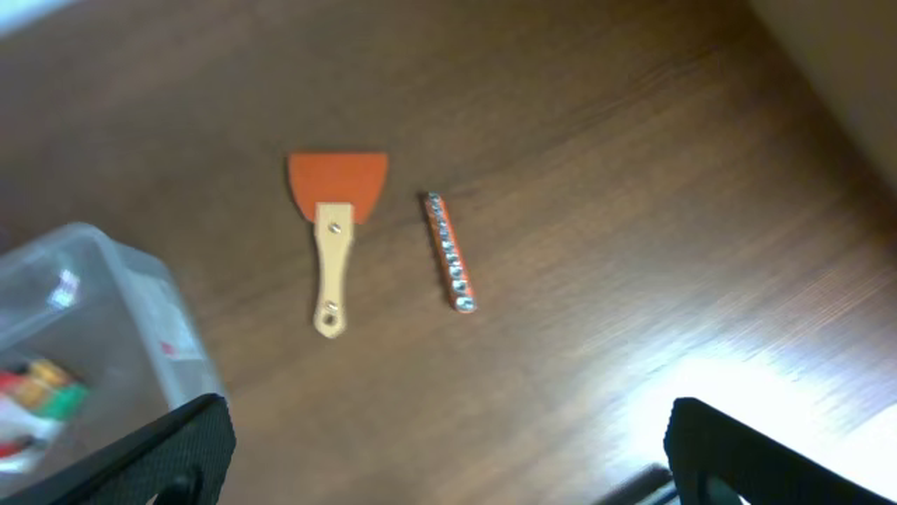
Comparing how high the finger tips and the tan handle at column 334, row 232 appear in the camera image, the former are lower.
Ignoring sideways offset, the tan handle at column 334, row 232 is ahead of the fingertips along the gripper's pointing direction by 13.2 in.
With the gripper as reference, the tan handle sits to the left.
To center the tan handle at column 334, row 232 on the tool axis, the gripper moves 4.3 in left and 3.7 in down.
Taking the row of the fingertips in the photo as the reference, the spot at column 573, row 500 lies below it.
